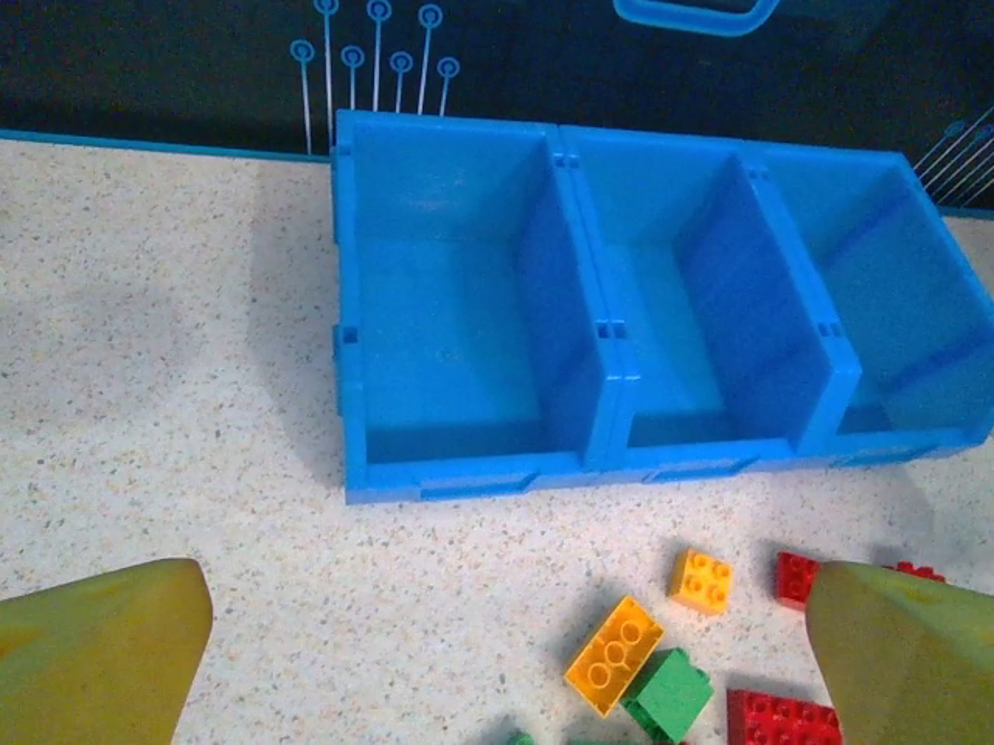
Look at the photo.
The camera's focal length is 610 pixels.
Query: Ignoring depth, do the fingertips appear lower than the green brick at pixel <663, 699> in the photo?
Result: no
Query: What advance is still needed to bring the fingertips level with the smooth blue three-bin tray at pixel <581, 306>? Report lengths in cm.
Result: 27.9 centimetres
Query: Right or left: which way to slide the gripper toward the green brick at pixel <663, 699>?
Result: right
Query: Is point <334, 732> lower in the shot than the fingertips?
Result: yes
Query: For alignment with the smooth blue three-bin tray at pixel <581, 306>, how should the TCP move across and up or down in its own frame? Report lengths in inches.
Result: right by 1.8 inches; down by 2.3 inches
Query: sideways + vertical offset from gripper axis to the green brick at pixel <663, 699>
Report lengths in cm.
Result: right by 9.0 centimetres; down by 24.5 centimetres
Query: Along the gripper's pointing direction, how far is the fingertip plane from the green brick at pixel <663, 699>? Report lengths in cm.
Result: 15.1 centimetres
